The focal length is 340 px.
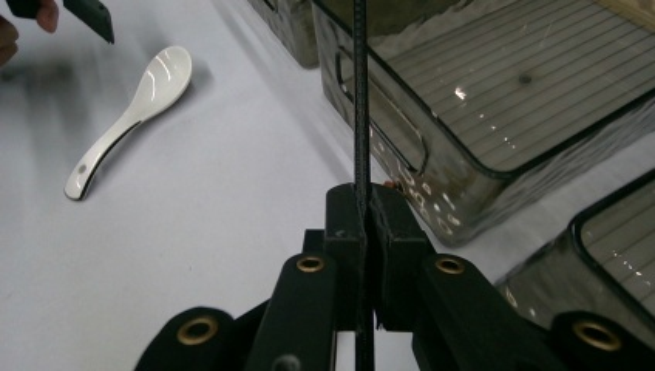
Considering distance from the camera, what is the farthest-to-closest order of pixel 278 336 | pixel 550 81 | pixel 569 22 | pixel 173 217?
pixel 569 22
pixel 550 81
pixel 173 217
pixel 278 336

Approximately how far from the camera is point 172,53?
0.860 feet

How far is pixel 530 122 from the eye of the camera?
0.726 feet

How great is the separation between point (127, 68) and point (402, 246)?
31.3cm

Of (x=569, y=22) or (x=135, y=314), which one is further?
(x=569, y=22)

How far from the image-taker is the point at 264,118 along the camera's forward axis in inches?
9.68

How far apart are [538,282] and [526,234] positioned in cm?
6.3

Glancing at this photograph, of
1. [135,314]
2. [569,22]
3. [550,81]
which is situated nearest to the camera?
[135,314]

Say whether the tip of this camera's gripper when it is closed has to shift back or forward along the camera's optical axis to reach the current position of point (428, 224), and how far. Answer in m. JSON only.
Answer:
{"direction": "forward", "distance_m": 0.076}

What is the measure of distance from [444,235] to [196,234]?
0.471 ft

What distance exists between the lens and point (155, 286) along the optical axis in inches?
7.44

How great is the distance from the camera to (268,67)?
275 mm

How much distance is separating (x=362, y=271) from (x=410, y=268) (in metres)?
0.01

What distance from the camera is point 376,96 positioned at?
172mm

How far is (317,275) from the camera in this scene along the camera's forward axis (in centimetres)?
6.7

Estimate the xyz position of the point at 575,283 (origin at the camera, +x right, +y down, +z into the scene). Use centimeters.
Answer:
(8.2, 3.2, 10.9)

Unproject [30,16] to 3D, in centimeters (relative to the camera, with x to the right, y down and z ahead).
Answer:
(-20.0, -11.5, 22.5)

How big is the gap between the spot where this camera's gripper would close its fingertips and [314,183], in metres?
0.10

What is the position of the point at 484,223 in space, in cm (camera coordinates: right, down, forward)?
(7.8, 1.8, 16.5)

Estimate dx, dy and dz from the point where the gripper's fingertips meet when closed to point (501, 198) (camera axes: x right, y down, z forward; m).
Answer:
(0.063, -0.003, 0.025)

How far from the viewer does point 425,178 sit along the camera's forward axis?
166 millimetres

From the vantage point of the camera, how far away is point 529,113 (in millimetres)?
225

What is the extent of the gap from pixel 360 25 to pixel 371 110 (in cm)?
7.1

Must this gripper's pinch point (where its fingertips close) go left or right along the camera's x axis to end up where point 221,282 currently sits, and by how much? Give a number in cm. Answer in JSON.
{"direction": "left", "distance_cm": 6.7}

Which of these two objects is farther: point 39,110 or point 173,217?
point 39,110

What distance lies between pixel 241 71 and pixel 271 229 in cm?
14.7

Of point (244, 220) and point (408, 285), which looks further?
point (244, 220)
